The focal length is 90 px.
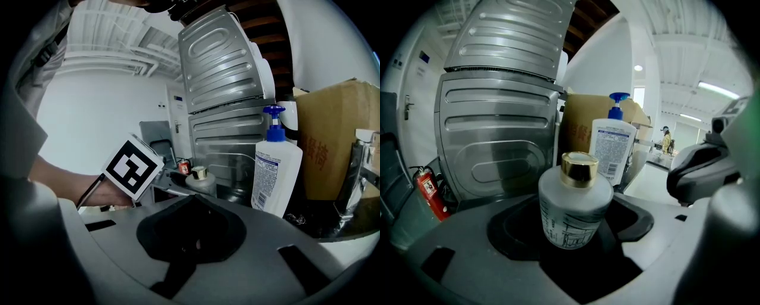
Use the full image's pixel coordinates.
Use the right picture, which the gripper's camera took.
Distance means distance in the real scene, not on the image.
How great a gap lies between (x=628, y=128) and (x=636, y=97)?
22.111ft

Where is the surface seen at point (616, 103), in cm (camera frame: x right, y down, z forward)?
(9.0, -9.9, 16.0)

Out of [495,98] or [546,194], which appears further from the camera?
[495,98]

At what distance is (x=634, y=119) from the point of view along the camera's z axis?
1.117 ft

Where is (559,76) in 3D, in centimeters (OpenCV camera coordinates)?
(-6.1, -37.4, 36.8)

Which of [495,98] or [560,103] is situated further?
[560,103]

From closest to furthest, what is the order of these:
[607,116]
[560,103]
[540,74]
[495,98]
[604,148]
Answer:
[604,148], [495,98], [540,74], [607,116], [560,103]

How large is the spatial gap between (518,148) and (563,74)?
1.432 ft

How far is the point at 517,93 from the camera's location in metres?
0.27

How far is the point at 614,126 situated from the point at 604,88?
3.605ft

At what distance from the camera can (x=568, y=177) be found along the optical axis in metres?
0.08

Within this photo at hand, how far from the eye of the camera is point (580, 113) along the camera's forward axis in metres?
0.53

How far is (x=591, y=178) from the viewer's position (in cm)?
7.8

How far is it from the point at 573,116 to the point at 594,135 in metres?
0.46

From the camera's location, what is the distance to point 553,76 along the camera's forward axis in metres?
0.32

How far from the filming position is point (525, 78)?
0.26 meters

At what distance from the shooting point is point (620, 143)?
6.17 inches
